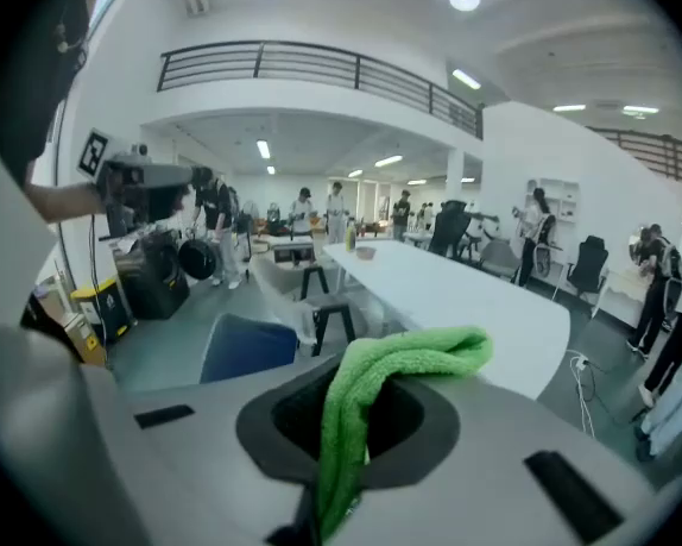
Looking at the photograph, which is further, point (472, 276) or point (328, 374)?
point (472, 276)

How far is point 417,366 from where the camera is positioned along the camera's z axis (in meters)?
0.072

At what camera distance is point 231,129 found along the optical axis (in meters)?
2.357

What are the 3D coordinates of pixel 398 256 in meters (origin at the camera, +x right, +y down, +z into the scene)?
(0.306, -0.088, 0.917)

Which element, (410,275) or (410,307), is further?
(410,275)

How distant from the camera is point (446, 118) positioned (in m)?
2.351

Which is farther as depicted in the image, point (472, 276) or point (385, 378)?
point (472, 276)

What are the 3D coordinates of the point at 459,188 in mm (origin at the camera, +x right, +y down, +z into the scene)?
(2237, -1603, 2790)

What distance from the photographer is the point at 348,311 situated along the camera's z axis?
70.3cm

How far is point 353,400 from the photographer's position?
77mm

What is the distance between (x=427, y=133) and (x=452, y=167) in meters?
0.885

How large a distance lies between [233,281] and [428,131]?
369.8 centimetres

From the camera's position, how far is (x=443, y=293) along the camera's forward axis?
1.691ft

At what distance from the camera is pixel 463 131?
2.361 metres

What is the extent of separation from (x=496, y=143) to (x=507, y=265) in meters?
2.714

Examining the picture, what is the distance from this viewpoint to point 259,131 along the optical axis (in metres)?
2.625

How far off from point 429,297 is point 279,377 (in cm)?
50.9

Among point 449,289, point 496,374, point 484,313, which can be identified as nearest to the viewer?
point 496,374

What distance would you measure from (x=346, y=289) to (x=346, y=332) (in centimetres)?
50.7

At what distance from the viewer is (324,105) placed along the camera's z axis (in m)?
1.780

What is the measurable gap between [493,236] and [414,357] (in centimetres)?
370.6

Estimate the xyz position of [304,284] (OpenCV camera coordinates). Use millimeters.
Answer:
(-224, 74, 1094)

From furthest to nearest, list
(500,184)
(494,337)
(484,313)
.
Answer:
(500,184) → (484,313) → (494,337)
